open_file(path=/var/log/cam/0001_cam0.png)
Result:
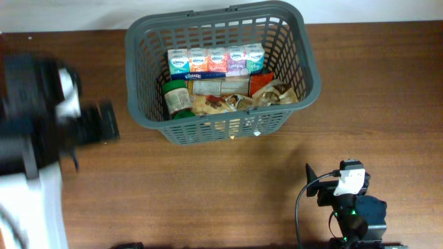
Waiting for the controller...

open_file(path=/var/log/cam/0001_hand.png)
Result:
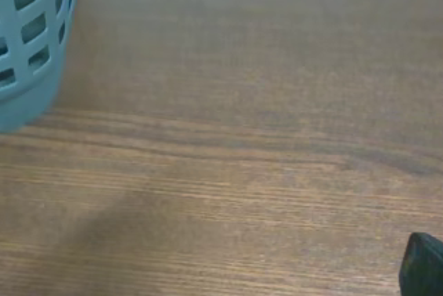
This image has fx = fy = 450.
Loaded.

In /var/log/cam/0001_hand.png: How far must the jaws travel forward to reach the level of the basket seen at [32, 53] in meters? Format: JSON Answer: {"answer_m": 0.168}
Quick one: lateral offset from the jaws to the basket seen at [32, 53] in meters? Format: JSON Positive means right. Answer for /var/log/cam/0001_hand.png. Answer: {"right_m": -0.081}
